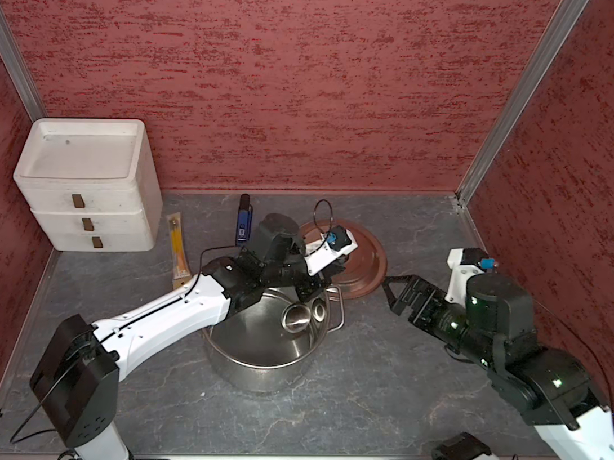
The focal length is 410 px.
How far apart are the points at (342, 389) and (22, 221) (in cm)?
84.1
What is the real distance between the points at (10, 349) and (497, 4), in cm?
132.6
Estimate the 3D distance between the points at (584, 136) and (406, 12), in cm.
44.4
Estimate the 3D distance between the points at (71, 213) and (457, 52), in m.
0.97
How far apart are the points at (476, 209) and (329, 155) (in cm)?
47.7
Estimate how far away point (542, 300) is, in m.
0.95
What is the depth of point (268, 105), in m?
1.04
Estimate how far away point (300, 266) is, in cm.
68.0
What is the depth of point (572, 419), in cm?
43.1
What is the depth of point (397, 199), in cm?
123.1
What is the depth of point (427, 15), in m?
0.86
